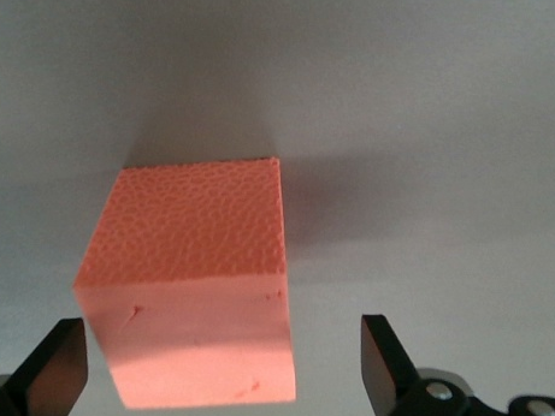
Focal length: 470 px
1. the orange block broader than 90 millimeters
[A] No [B] Yes
[A] No
2. Okay, and how long is the orange block?
[A] 157 millimeters [B] 84 millimeters
[B] 84 millimeters
